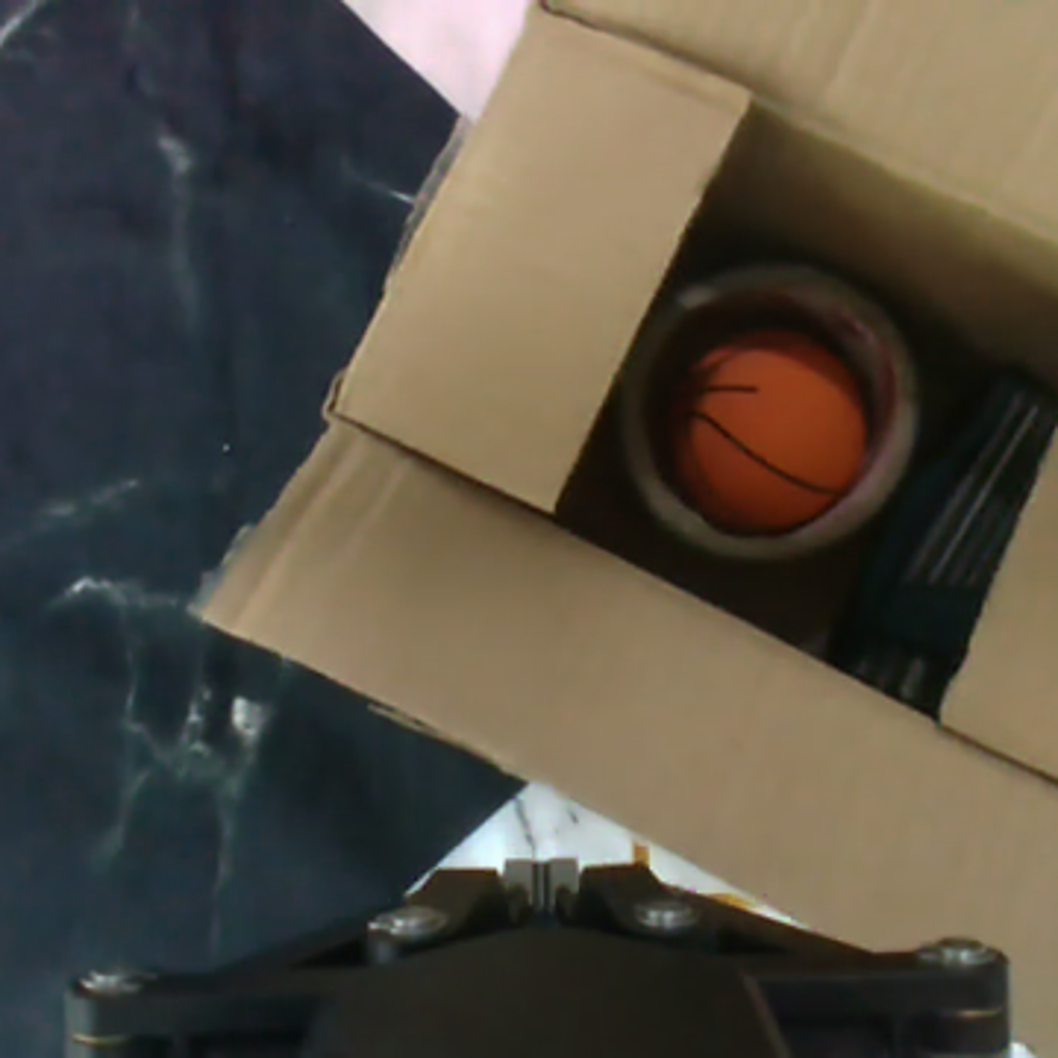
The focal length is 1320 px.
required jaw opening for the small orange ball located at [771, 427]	6 cm
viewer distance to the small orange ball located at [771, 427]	38 cm
